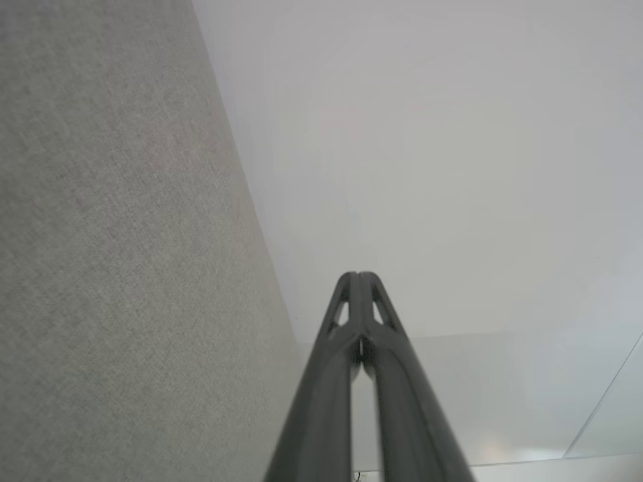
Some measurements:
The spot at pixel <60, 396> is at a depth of 163 mm.
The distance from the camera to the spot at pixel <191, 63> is 304 mm.
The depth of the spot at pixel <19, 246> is 148 mm.
